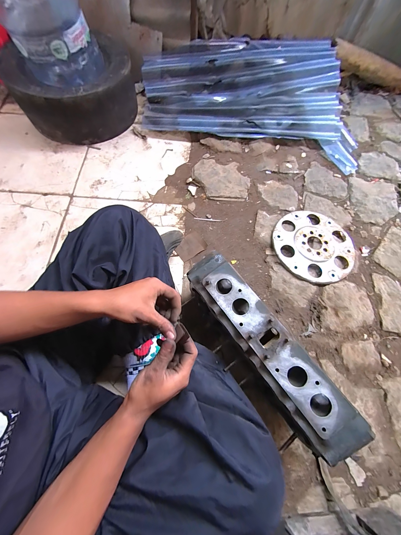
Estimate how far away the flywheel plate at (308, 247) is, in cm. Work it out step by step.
Endpoints: (273, 247), (354, 248)
Physical size ≈ 26.9 cm
Apparent size = √((354 − 273)² + (248 − 247)²) = 81 px
Focal length ≈ 210 px
Depth = focal length × physical size ÷ apparent size = 210 × 26.9 ÷ 81 = 69.7 cm
